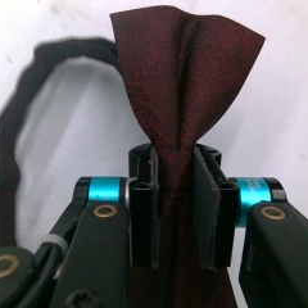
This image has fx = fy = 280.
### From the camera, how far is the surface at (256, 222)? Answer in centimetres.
6.8 centimetres from the camera.

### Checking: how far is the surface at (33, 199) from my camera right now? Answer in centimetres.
12.9 centimetres from the camera.

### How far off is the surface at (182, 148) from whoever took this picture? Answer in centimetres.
The surface at (182, 148) sits about 9.2 centimetres away.

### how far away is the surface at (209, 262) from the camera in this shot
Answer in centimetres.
Its depth is about 8.0 centimetres.

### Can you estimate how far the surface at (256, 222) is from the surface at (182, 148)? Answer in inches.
Around 1.3 inches, point to point.

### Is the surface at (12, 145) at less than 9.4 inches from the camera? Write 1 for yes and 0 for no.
1

